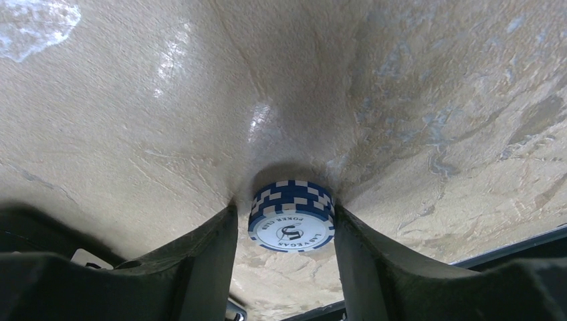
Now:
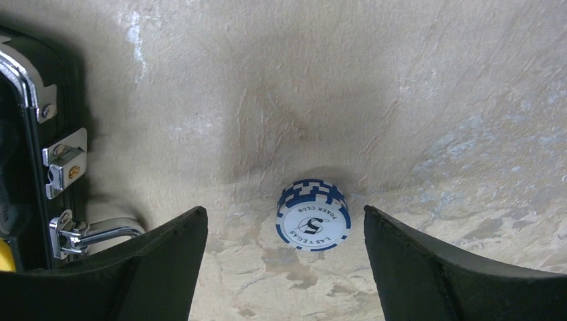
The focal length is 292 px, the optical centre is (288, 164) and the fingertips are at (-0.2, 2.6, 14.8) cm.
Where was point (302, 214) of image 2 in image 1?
[270, 230]
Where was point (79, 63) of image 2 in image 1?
[33, 209]
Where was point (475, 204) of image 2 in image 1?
[487, 104]
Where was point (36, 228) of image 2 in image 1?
out of view
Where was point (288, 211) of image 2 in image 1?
[255, 233]
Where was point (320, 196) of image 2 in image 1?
[268, 210]
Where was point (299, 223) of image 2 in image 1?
[276, 236]
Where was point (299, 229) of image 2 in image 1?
[283, 240]
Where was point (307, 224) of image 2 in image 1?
[285, 233]
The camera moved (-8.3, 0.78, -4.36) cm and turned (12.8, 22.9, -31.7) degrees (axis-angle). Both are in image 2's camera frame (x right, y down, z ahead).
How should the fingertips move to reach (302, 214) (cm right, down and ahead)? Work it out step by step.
In image 1: (270, 230)
Lens distortion: small
With the camera's turn undone = (270, 230) rotated by (-12.8, -22.9, 31.7) degrees = (80, 255)
Parallax in x = 80 − 302 = -222 px
Pixels from centre = 80 − 288 = -208 px
Depth = (focal length × move right − pixels from centre × move ahead) / parallax = (292 × (-8.3) − (-208) × (-4.36)) / (-222) = (-2423.6 − 906.88) / (-222) = -3330.48 / (-222) = 15.0 cm
Right of the camera = (x − centre x) × depth / focal length = (302 − 288) × 15.0 / 292 = 0.7 cm
Down from the camera = (y − centre y) × depth / focal length = (214 − 164) × 15.0 / 292 = 2.6 cm
Offset = (right, down, depth) − fingertips = (0.7, 2.6, 15.0) − (-0.2, 2.6, 14.8) = (0.9, 0.0, 0.2) cm
Between the fingers? yes
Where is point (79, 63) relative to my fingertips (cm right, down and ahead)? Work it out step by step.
In image 1: (33, 209)
Lens distortion: small
With the camera's turn undone = (33, 209) rotated by (-12.8, -22.9, 31.7) degrees = (-300, 37)
Parallax in x = -300 − 79 = -379 px
Pixels from centre = -300 − 288 = -588 px
Depth = (focal length × move right − pixels from centre × move ahead) / parallax = (292 × (-8.3) − (-588) × (-4.36)) / (-379) = (-2423.6 − 2563.68) / (-379) = -4987.28 / (-379) = 13.2 cm
Right of the camera = (x − centre x) × depth / focal length = (79 − 288) × 13.2 / 292 = -9.4 cm
Down from the camera = (y − centre y) × depth / focal length = (63 − 164) × 13.2 / 292 = -4.6 cm
Offset = (right, down, depth) − fingertips = (-9.4, -4.6, 13.2) − (-0.2, 2.6, 14.8) = (-9.2, -7.2, -1.6) cm
Between the fingers? no
